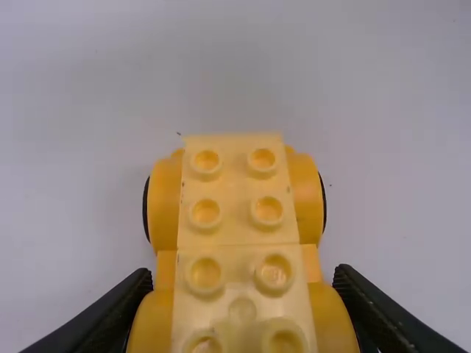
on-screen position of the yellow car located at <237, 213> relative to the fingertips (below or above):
Above.
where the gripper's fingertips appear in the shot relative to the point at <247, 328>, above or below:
Above.
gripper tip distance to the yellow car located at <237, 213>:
3 centimeters.
